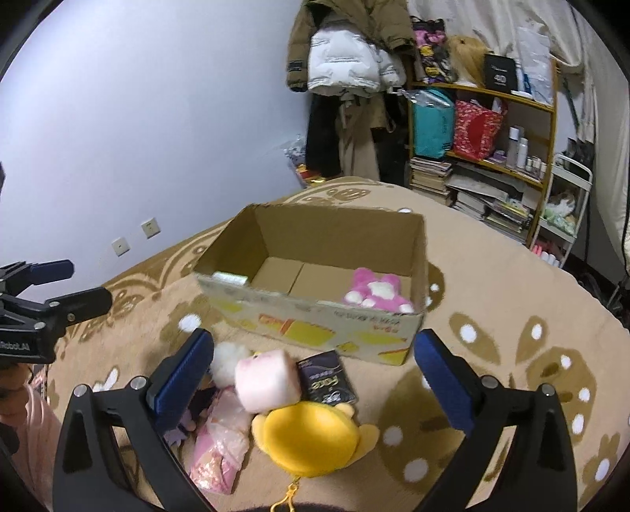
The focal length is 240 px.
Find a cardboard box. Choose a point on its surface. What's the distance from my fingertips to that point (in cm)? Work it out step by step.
Where the fingertips would meet: at (316, 328), depth ~ 12.9 cm
Cardboard box: at (298, 255), depth ~ 38.2 cm
Forward = object depth - fingertip depth = 38.2 - 12.9 = 25.3 cm
Right of the fingertips ~ -2.6 cm
Down from the fingertips ~ -4.7 cm
Distance = sqrt(forward**2 + right**2 + down**2) = sqrt(25.3**2 + (-2.6)**2 + (-4.7)**2) = 25.9 cm
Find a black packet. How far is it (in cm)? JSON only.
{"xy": [325, 383], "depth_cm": 22.7}
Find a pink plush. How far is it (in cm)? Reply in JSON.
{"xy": [370, 292], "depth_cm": 26.3}
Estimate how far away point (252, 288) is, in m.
0.219
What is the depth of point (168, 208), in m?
1.074
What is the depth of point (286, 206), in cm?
32.1
